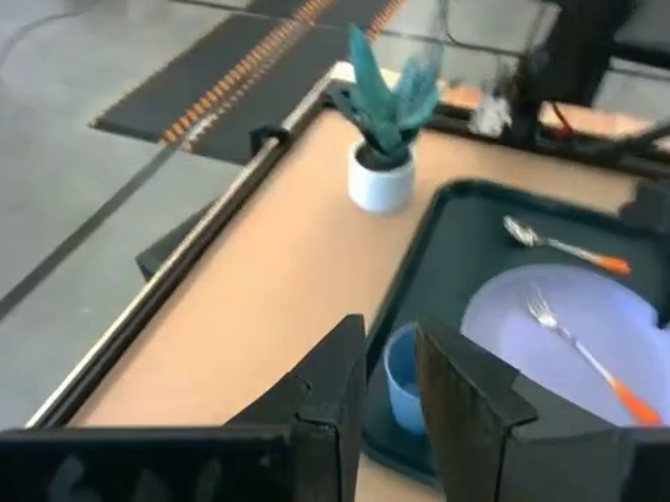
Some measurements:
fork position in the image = [582, 356]
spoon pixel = [563, 247]
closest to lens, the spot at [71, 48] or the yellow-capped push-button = yellow-capped push-button not visible
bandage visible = no
